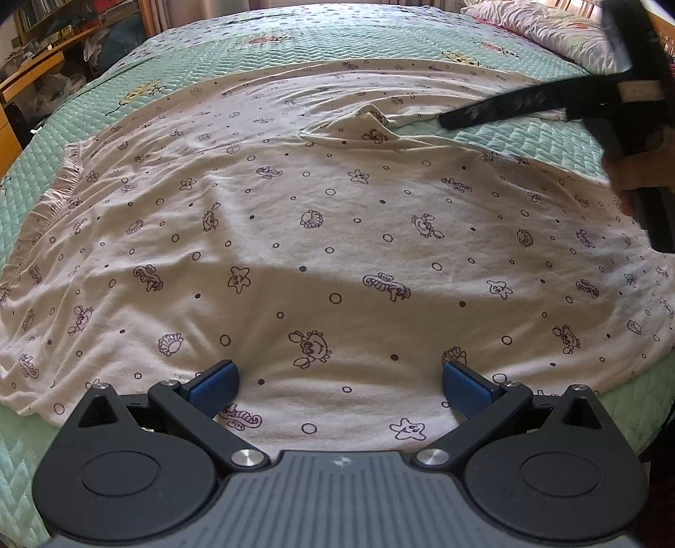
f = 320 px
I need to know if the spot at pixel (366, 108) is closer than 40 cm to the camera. Yes.
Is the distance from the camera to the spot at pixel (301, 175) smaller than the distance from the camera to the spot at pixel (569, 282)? No.
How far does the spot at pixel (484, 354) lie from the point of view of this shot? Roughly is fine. About 14 cm.
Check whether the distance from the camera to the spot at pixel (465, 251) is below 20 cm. Yes.
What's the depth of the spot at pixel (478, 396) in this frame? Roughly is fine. About 10 cm.
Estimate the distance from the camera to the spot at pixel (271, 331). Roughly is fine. About 14 cm.
